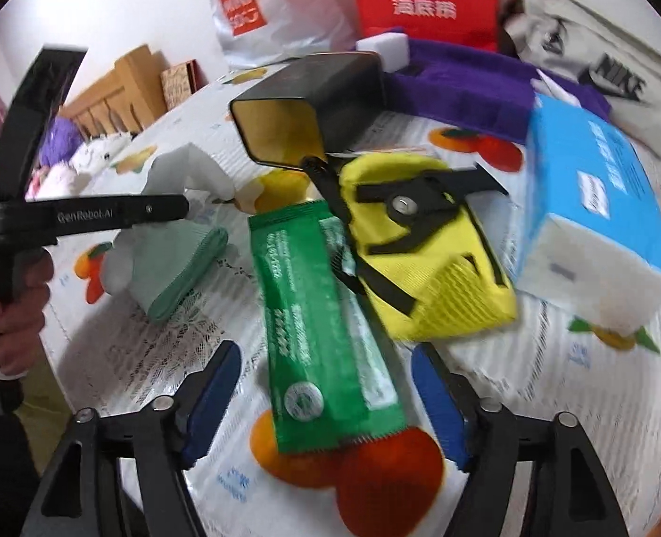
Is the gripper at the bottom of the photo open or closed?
It's open.
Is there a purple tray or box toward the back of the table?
Yes, there is.
I'd like the distance from the camera to the green packet near column 321, row 326.
12.4 centimetres
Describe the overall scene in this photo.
A cluttered table is covered with a white cloth printed with fruit and text. On it are a green packet, a small yellow pouch with black straps, a folded pale green cloth, a dark metal tin, a purple container and a blue-and-white package, with bags behind them. The jaws of a black gripper come in from the bottom, and a hand holding another black device is at the left.
What distance separates the spot at pixel column 285, row 119 from the camera?
17.6 centimetres
